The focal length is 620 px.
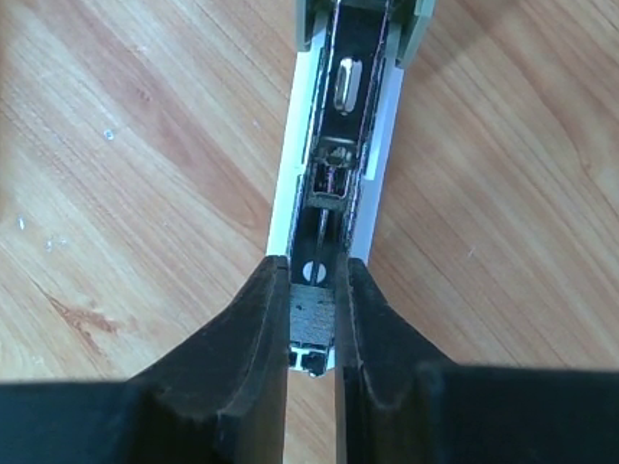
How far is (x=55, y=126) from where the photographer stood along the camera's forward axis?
18.5 cm

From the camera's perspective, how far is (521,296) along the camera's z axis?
7.49 inches

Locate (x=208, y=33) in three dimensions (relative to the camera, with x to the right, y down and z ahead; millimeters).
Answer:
(-29, -58, 177)

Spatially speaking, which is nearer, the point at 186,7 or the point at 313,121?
the point at 313,121

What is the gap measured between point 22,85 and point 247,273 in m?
0.088

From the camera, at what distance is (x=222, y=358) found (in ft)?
0.283

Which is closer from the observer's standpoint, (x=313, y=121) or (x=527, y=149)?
(x=313, y=121)

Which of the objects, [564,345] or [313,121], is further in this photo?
[564,345]

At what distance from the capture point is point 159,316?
0.196 meters

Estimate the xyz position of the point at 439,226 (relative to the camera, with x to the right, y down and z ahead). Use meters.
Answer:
(0.039, -0.002, 0.187)

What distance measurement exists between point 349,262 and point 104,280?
0.302 ft

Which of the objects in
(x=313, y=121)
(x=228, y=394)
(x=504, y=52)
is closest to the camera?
(x=228, y=394)

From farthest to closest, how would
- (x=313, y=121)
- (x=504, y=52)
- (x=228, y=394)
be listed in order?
(x=504, y=52) → (x=313, y=121) → (x=228, y=394)

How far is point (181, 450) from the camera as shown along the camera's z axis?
0.046 metres

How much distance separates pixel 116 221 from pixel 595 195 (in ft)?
0.474

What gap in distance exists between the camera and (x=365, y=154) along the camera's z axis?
150mm

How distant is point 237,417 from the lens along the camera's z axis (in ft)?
0.187

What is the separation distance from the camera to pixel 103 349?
0.200 meters

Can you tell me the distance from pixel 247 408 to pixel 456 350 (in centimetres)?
14.1

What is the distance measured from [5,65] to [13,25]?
12 mm

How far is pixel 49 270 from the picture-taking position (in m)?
0.195

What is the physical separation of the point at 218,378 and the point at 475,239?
0.126m

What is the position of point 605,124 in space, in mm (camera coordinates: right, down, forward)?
(86, -31, 178)
